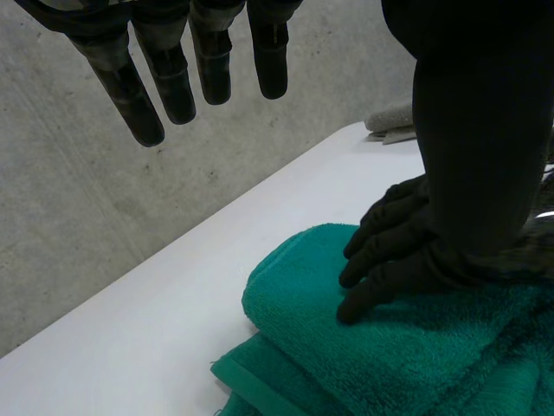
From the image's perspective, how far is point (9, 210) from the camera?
531mm

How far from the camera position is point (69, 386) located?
38.0 cm

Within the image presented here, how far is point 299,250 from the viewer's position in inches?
12.65

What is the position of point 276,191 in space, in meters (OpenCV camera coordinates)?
(-0.003, -0.040, 0.687)

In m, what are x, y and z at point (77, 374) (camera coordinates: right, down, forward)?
(-0.235, 0.192, 0.394)

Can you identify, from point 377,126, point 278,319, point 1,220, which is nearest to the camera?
point 278,319

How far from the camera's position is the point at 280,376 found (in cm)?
23.5

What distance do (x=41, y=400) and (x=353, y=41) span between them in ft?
3.421

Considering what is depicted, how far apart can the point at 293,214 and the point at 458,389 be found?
377 millimetres

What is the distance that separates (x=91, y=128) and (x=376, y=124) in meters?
0.525

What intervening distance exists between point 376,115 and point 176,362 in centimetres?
54.8

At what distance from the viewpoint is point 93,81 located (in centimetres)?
58.9

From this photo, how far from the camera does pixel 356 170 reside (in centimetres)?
59.6

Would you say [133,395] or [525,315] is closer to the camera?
[525,315]

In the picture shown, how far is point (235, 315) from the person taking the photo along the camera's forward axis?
36.2cm

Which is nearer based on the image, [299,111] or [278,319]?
[278,319]

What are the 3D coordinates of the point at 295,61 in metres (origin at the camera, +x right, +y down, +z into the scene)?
(0.045, -0.378, 0.853)

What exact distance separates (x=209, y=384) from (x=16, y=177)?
47.5cm

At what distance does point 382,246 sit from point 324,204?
295mm

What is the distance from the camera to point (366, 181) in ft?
1.752

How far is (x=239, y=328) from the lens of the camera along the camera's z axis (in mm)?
341

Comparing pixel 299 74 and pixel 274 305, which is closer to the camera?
pixel 274 305

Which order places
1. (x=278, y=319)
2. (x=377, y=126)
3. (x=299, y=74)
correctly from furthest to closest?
(x=299, y=74) → (x=377, y=126) → (x=278, y=319)
